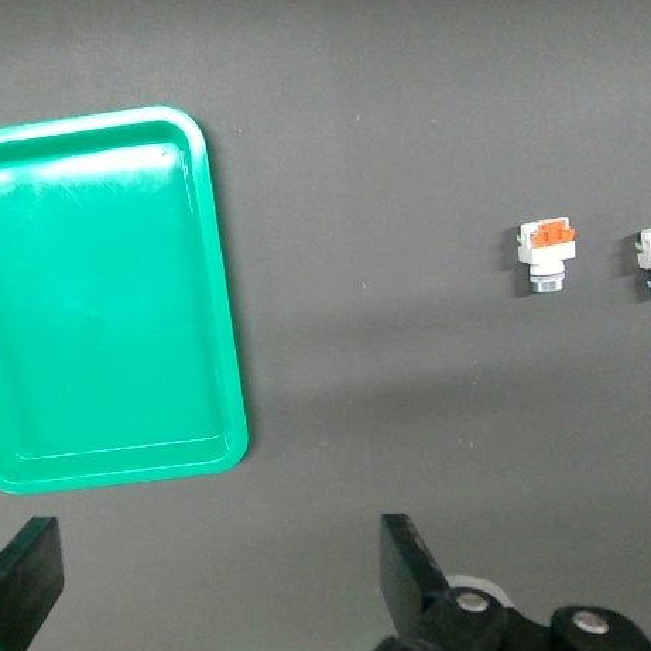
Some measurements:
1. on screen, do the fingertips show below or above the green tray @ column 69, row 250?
The fingertips appear below the green tray @ column 69, row 250 in the image.
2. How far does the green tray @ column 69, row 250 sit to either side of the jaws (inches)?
Should be 6.4 in to the left.
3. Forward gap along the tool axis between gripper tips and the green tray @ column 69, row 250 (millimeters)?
Close to 349 mm.
